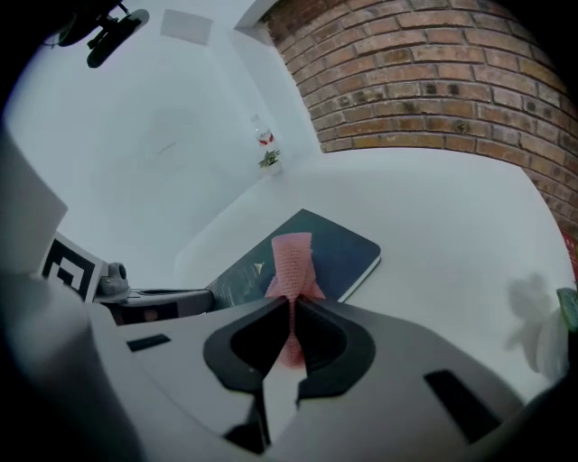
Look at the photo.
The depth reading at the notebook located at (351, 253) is 13 cm.
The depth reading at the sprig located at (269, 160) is 44 cm.
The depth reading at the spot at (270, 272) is 15 cm.
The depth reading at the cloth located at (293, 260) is 11 cm.
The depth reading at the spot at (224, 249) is 27 cm.
